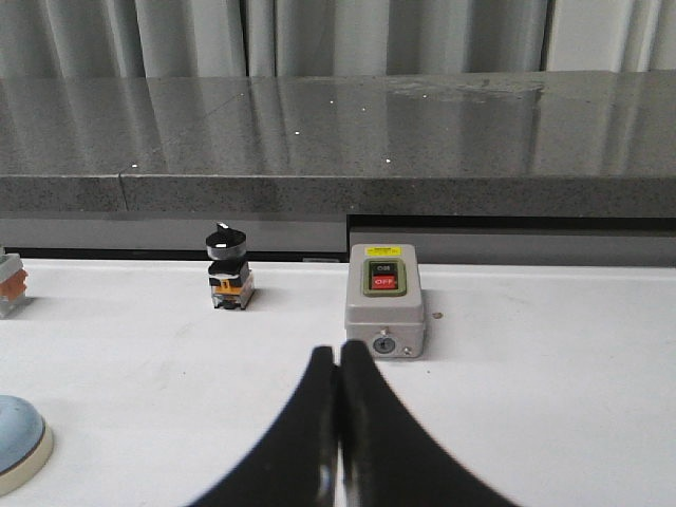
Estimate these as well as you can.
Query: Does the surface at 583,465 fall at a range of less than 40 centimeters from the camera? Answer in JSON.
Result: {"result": true}
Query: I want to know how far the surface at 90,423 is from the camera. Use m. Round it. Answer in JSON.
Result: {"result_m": 0.35}
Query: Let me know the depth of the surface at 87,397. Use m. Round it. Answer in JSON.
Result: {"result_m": 0.37}
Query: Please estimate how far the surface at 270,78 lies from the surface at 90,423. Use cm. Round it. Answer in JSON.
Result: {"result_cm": 81}
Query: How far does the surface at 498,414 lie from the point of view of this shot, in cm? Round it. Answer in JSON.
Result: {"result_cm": 34}
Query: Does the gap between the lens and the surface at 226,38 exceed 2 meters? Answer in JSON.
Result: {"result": false}
